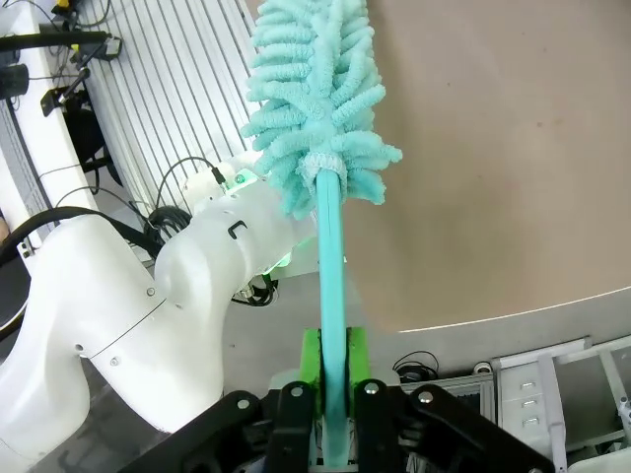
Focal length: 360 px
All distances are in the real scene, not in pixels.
Pixel column 487, row 149 and pixel column 171, row 331 are 14.7 inches apart.
The distance from the camera to pixel column 437, row 43 is 12.1 inches.
In the comparison between pixel column 209, row 198 and pixel column 609, row 342, the closer to the camera is pixel column 209, row 198.
Between pixel column 616, row 312 and pixel column 482, row 65, the one that lies farther from the camera is pixel column 616, row 312.
Pixel column 487, row 149 has a depth from the camera of 13.2 inches.
